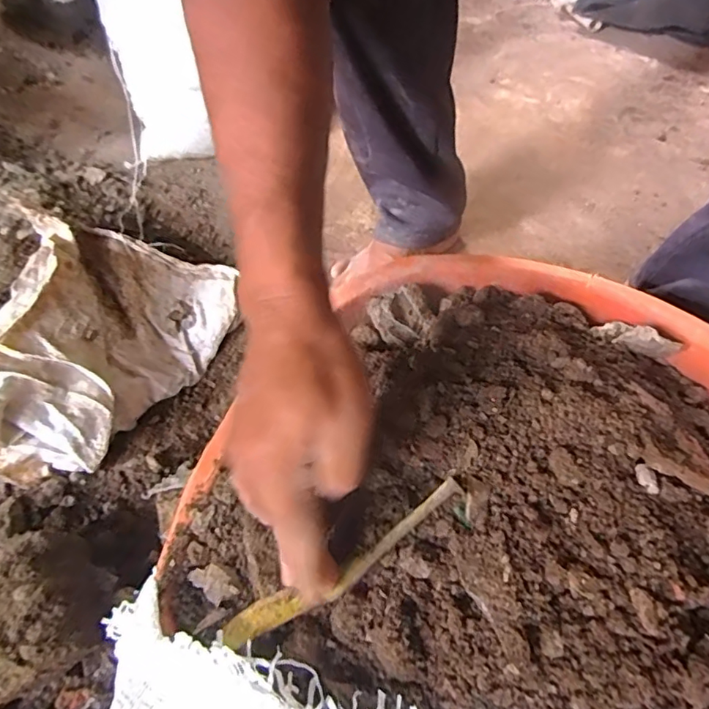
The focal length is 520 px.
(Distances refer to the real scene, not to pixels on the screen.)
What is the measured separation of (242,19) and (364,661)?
13.84 inches

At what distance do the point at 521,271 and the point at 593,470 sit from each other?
217 millimetres

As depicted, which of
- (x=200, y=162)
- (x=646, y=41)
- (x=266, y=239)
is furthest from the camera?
(x=646, y=41)

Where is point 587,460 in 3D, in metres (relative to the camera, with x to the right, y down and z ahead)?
(0.137, 0.062, 0.306)

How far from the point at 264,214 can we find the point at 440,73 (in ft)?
1.021

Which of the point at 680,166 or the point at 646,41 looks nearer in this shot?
the point at 680,166

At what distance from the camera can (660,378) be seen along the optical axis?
1.298 feet

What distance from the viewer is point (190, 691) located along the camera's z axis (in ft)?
0.957

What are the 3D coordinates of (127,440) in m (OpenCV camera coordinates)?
(-0.219, 0.082, 0.517)

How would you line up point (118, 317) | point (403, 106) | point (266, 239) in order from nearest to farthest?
point (266, 239), point (403, 106), point (118, 317)

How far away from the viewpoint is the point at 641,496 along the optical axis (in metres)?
0.303

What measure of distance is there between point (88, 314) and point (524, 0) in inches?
44.83

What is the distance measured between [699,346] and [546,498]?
0.706ft

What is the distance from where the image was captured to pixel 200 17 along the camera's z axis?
285 millimetres

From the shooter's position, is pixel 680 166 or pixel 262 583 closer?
pixel 262 583

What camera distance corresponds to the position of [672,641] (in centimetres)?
27.4

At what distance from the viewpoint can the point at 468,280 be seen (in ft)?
1.533

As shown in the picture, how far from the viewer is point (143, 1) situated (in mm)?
624

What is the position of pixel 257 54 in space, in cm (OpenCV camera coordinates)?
(-5.3, -16.3, 27.6)

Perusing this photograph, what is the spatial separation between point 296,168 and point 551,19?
3.512 ft

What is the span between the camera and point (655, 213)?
0.734m

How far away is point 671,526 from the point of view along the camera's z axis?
0.989 feet

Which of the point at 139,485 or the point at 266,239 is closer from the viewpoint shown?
the point at 266,239
